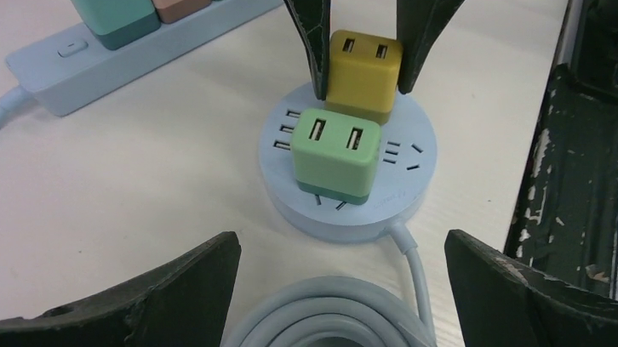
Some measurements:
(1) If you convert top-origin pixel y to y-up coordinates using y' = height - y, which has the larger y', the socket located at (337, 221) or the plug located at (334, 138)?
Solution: The plug
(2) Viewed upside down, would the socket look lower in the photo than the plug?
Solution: No
